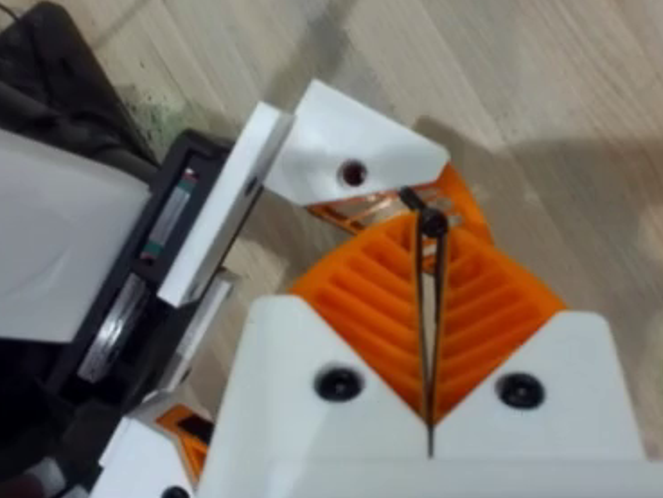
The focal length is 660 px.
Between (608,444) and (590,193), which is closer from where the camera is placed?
(608,444)

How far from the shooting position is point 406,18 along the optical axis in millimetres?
376

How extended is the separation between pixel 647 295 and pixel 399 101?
0.598 ft

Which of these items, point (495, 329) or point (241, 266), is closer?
point (495, 329)

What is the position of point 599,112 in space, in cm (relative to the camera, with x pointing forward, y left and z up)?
(35.1, -15.0, 7.7)

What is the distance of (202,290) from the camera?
228mm

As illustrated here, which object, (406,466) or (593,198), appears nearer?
(406,466)

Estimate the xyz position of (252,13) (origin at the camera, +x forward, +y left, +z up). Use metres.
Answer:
(0.404, 0.048, 0.144)

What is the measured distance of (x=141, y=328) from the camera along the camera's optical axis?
231 millimetres

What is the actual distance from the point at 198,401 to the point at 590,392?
367mm

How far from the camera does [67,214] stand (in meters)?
0.196

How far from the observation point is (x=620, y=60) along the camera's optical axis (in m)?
0.344

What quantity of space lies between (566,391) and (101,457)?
0.598 ft

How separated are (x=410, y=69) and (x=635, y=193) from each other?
5.81 inches

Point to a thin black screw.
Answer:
(433, 225)

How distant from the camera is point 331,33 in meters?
0.391

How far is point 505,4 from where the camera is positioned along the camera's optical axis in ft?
1.176

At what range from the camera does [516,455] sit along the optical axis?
0.104 m
